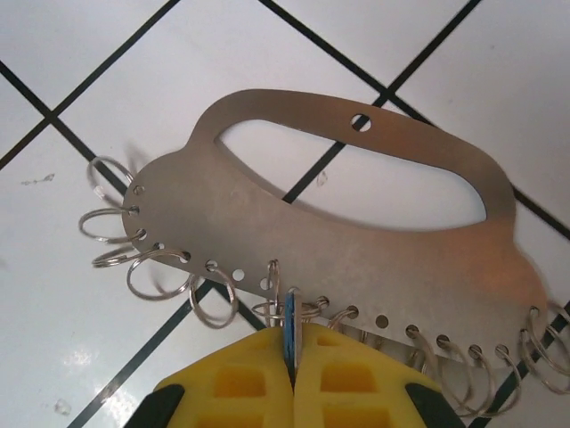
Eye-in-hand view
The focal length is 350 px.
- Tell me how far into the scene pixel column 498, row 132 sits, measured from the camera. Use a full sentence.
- Pixel column 498, row 132 sits 135 millimetres from the camera.
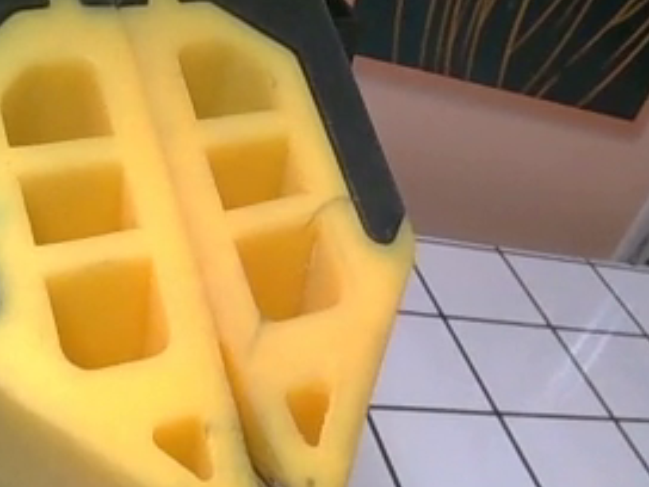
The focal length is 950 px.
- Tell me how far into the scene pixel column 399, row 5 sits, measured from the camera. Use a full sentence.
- Pixel column 399, row 5 sits 746 millimetres from the camera.
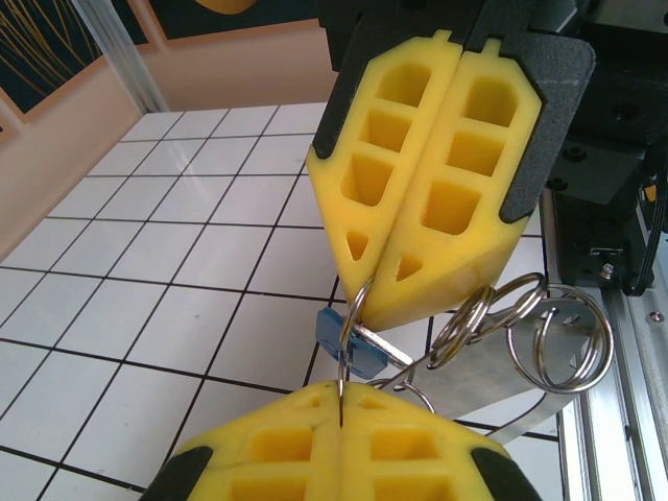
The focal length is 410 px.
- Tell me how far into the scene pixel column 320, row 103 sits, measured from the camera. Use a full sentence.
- Pixel column 320, row 103 sits 693 millimetres from the camera.
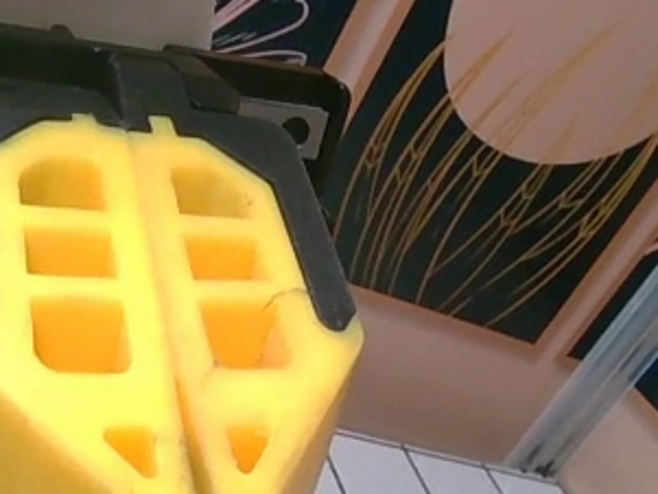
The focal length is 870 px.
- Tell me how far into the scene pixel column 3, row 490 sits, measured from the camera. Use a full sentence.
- Pixel column 3, row 490 sits 81 millimetres from the camera.
